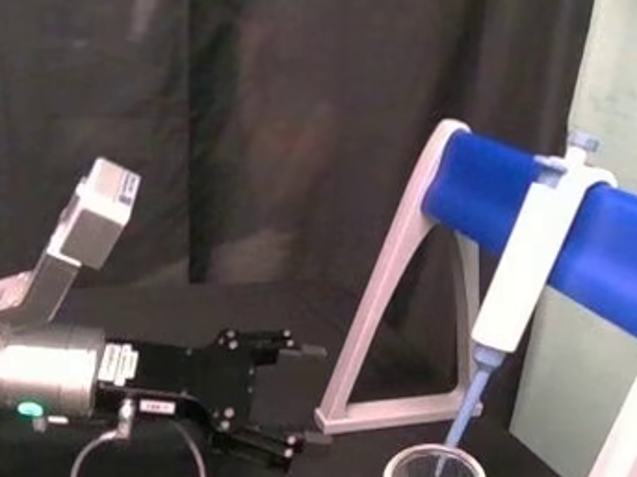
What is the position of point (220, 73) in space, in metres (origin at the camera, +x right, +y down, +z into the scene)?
(-0.110, -0.185, 0.856)

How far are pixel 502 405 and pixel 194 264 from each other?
51.1cm

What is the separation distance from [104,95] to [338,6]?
28.4 centimetres

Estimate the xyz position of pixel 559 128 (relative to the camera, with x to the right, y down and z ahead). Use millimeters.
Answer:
(313, -141, 943)

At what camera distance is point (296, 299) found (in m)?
0.909

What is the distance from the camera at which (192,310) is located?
848 mm

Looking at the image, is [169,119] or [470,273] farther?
[169,119]

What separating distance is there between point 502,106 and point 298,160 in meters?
0.269

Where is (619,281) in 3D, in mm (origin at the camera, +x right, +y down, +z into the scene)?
(169, 24, 399)

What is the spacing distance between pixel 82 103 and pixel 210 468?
0.429 metres

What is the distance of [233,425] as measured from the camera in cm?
44.6

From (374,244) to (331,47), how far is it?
0.263 metres

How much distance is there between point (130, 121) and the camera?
2.689ft

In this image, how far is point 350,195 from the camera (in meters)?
0.963

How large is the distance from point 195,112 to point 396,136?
0.839ft

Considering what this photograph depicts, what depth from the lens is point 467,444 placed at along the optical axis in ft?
2.105

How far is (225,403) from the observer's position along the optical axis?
1.495ft

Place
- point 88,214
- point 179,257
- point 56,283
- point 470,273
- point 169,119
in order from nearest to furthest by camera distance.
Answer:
1. point 88,214
2. point 56,283
3. point 470,273
4. point 169,119
5. point 179,257

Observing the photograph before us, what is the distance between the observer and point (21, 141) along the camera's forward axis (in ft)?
2.605

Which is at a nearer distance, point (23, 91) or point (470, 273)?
point (470, 273)

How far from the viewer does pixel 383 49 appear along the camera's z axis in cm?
90.5

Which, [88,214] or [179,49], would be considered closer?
[88,214]

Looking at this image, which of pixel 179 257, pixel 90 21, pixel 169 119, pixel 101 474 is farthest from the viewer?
pixel 179 257
